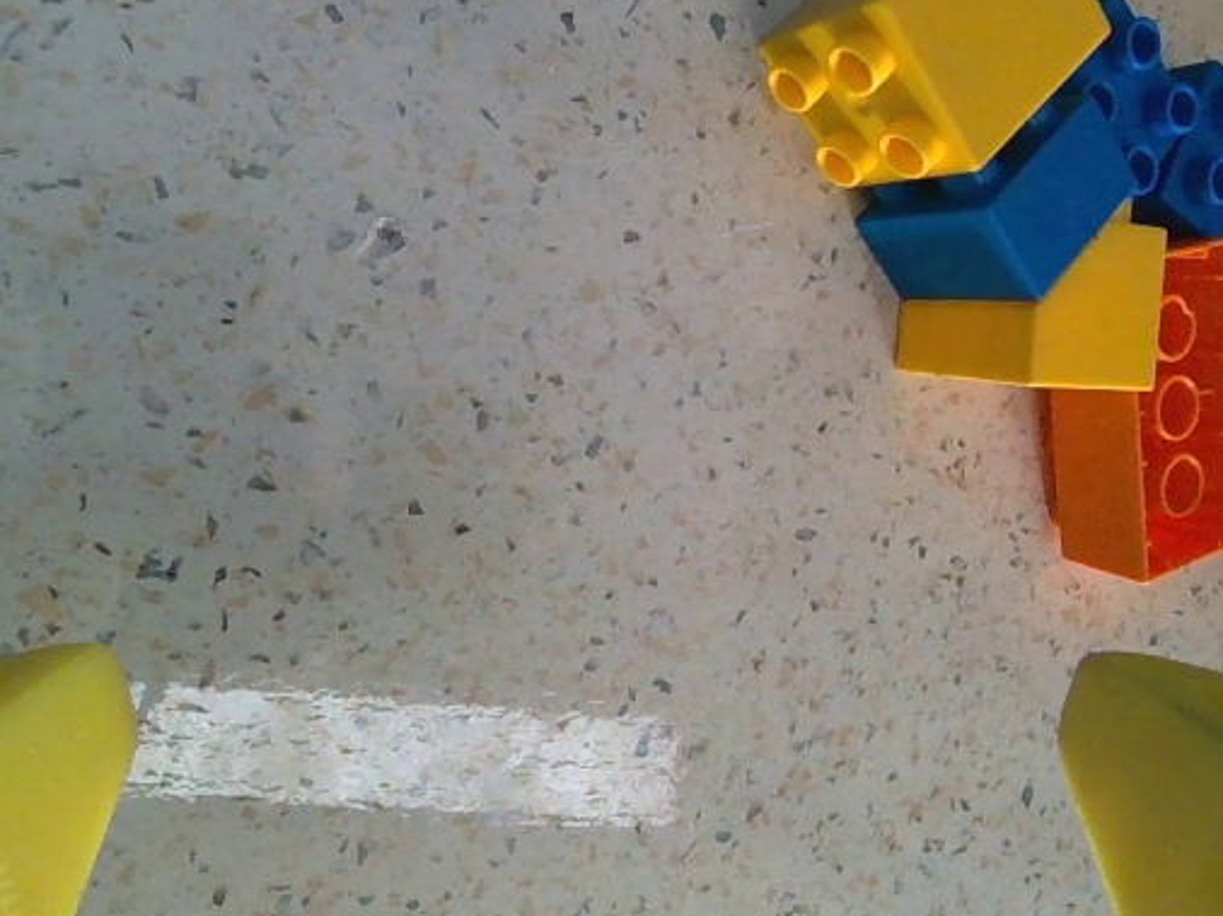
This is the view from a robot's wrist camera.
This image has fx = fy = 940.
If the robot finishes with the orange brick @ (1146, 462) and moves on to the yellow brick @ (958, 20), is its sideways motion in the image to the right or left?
left
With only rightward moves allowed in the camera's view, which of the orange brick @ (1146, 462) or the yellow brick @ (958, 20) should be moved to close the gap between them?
the yellow brick
